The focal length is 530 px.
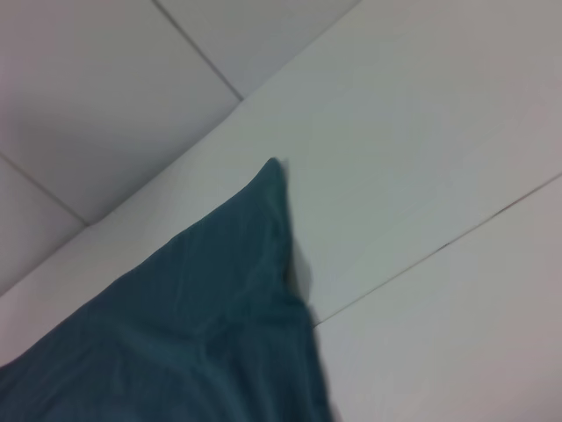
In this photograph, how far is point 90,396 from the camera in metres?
0.546

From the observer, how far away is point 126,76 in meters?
0.852

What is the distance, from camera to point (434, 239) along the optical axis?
1.229ft

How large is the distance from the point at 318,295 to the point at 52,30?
2.083ft

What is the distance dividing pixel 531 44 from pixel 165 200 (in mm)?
548

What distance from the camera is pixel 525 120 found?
0.396 m

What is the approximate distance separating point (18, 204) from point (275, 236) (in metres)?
0.666

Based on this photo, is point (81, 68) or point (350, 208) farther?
point (81, 68)

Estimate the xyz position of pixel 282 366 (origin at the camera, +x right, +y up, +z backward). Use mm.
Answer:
(-3, -110, -384)

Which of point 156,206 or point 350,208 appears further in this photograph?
point 156,206

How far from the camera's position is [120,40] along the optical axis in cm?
82.1

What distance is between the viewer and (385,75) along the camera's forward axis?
0.607 m

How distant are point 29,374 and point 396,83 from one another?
580 mm

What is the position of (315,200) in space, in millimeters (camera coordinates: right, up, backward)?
(29, 12, -518)

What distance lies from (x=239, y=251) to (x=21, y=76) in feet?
1.757

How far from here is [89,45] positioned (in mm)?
821

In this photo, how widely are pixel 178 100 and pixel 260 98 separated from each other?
0.452ft

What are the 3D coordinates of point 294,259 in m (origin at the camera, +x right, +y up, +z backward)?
(0.008, -0.042, -0.471)

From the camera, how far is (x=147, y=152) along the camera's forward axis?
924 mm

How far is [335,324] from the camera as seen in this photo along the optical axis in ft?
1.249

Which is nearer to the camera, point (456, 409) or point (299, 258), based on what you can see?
point (456, 409)

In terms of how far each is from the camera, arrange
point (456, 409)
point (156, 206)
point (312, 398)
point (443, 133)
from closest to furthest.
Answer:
1. point (456, 409)
2. point (312, 398)
3. point (443, 133)
4. point (156, 206)

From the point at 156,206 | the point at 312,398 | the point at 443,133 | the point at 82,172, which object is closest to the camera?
the point at 312,398
